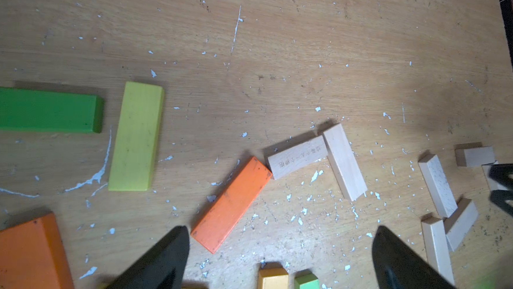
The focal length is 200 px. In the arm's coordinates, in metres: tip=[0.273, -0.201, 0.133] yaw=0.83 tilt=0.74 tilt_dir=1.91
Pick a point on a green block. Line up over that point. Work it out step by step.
Green block: pixel (73, 109)
Spot straight below the gripper: (232, 197)
Error right in the picture: about -0.131 m
Error up in the picture: about 0.073 m
Picture right, in the arm's axes = (cos(yaw), sin(yaw)) = (cos(0.83), sin(0.83)) = (0.675, 0.738)
Picture up, in the arm's axes = (-sin(yaw), cos(yaw)) = (-0.738, 0.675)
Move = error right * picture right + error up * picture up = -0.131 * (0.675, 0.738) + 0.073 * (-0.738, 0.675) = (-0.142, -0.047) m
New position = tip + move = (0.273, -0.201) + (-0.142, -0.047) = (0.131, -0.248) m
Length of the move = sqrt((-0.142)^2 + (-0.047)^2) = 0.150 m
Lined up before the move (within 0.02 m)? 0.150 >= 0.02, so no
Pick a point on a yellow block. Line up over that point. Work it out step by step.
Yellow block: pixel (272, 279)
Spot straight below the gripper: (232, 197)
Error right in the picture: about 0.043 m
Error up in the picture: about -0.078 m
Picture right, in the arm's axes = (cos(yaw), sin(yaw)) = (cos(0.83), sin(0.83)) = (0.675, 0.738)
Picture up, in the arm's axes = (-sin(yaw), cos(yaw)) = (-0.738, 0.675)
Move = error right * picture right + error up * picture up = 0.043 * (0.675, 0.738) + (-0.078) * (-0.738, 0.675) = (0.087, -0.021) m
New position = tip + move = (0.273, -0.201) + (0.087, -0.021) = (0.360, -0.222) m
Length of the move = sqrt(0.087^2 + (-0.021)^2) = 0.089 m
Lined up before the move (within 0.02 m)? 0.089 >= 0.02, so no
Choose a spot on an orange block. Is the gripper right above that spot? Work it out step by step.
Orange block: pixel (215, 225)
Spot straight below the gripper: (232, 197)
Error right in the picture: about -0.015 m
Error up in the picture: about -0.023 m
Picture right, in the arm's axes = (cos(yaw), sin(yaw)) = (cos(0.83), sin(0.83)) = (0.675, 0.738)
Picture up, in the arm's axes = (-sin(yaw), cos(yaw)) = (-0.738, 0.675)
Move = error right * picture right + error up * picture up = -0.015 * (0.675, 0.738) + (-0.023) * (-0.738, 0.675) = (0.007, -0.027) m
New position = tip + move = (0.273, -0.201) + (0.007, -0.027) = (0.280, -0.228) m
Length of the move = sqrt(0.007^2 + (-0.027)^2) = 0.028 m
Lined up (within 0.02 m)? 0.028 >= 0.02, so no
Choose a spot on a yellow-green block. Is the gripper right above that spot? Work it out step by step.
Yellow-green block: pixel (133, 158)
Spot straight below the gripper: (232, 197)
Error right in the picture: about -0.086 m
Error up in the picture: about 0.036 m
Picture right, in the arm's axes = (cos(yaw), sin(yaw)) = (cos(0.83), sin(0.83)) = (0.675, 0.738)
Picture up, in the arm's axes = (-sin(yaw), cos(yaw)) = (-0.738, 0.675)
Move = error right * picture right + error up * picture up = -0.086 * (0.675, 0.738) + 0.036 * (-0.738, 0.675) = (-0.085, -0.039) m
New position = tip + move = (0.273, -0.201) + (-0.085, -0.039) = (0.188, -0.240) m
Length of the move = sqrt((-0.085)^2 + (-0.039)^2) = 0.094 m
Lined up (within 0.02 m)? 0.094 >= 0.02, so no
